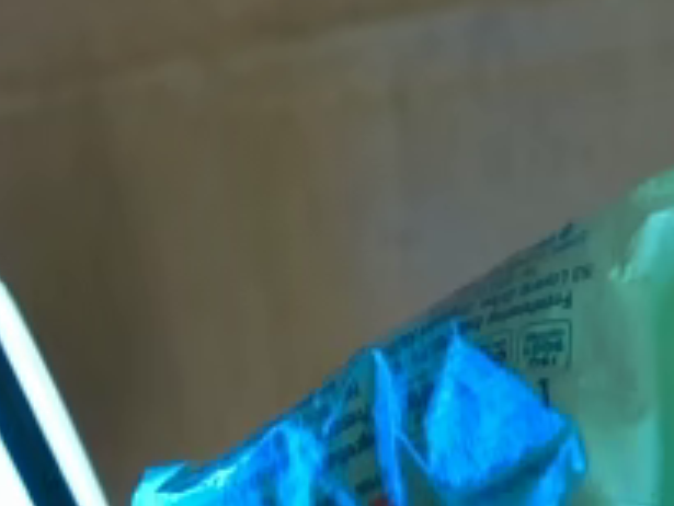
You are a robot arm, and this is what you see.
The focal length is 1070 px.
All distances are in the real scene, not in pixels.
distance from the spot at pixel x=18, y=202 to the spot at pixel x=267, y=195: 6 cm
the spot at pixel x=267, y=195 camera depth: 25 cm
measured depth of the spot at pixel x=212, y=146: 25 cm
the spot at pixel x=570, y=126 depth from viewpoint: 22 cm
